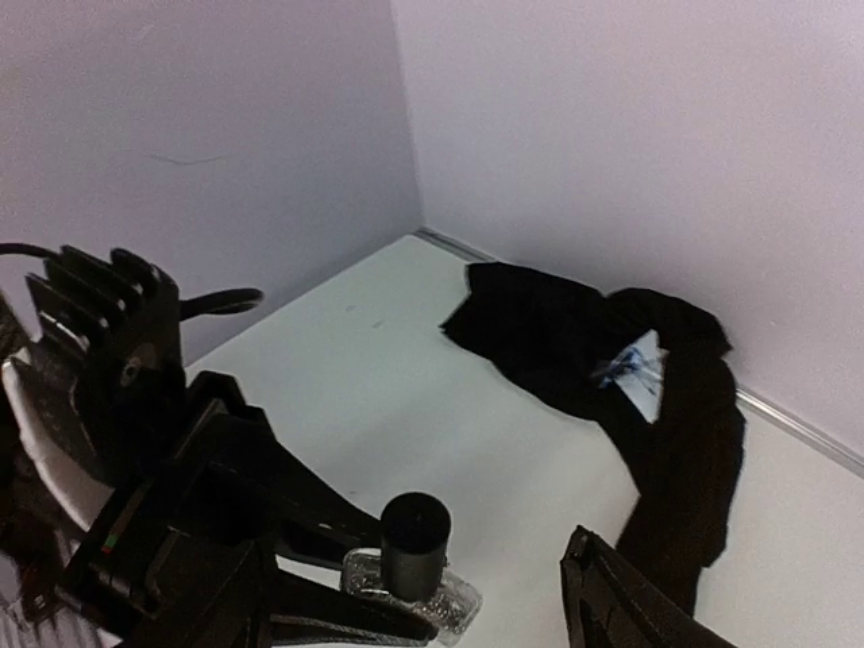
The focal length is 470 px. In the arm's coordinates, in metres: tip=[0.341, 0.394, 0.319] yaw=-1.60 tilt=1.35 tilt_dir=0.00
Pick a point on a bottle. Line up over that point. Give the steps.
Bottle: at (407, 574)
Spot straight below the gripper: (436, 569)
Offset right in the image ≈ -0.007 m
Offset up in the image ≈ 0.001 m
Image right, in the arm's axes = (cos(yaw), sin(yaw)) = (cos(-1.60), sin(-1.60)) = (-0.029, -1.000)
Image up, in the arm's axes = (-sin(yaw), cos(yaw)) = (1.000, -0.029)
Move = offset right · image right + offset up · image up = -0.007 · (-0.029, -1.000) + 0.001 · (1.000, -0.029) = (0.001, 0.007) m
Goal = tip + move = (0.341, 0.394) + (0.001, 0.007) = (0.342, 0.401) m
Length of the move = √(0.001² + 0.007²) = 0.007 m
Lined up before the move (within 0.02 m)? 0.007 < 0.02, so yes
